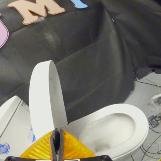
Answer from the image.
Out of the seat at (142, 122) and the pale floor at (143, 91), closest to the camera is the seat.
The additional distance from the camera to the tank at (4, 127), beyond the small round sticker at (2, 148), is 6.3 cm.
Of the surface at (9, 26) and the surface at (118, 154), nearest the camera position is the surface at (118, 154).
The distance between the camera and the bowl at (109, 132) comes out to 47.2 cm.
